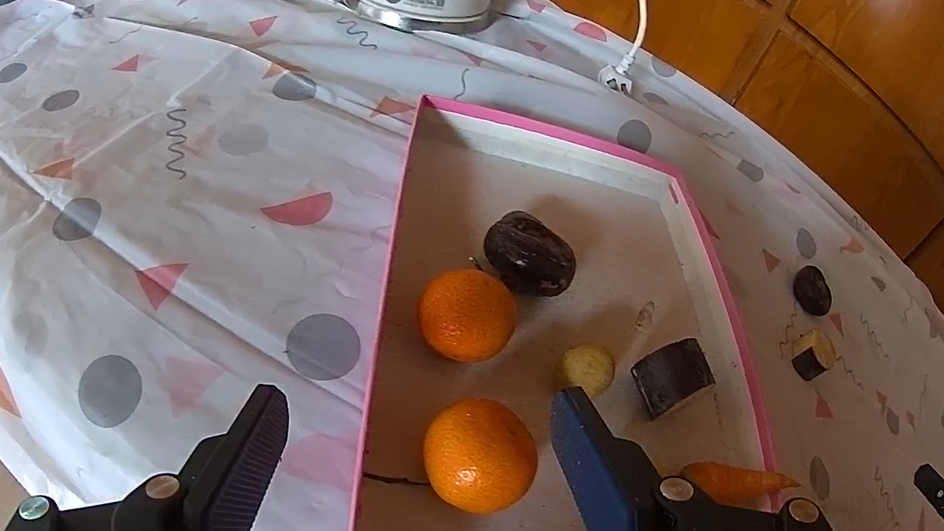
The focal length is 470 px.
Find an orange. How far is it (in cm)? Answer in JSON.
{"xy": [466, 312], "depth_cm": 17.6}
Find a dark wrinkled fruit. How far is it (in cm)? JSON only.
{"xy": [534, 263], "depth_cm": 20.5}
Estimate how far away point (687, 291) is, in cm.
25.8
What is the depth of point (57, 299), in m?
0.173
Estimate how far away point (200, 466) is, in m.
0.078
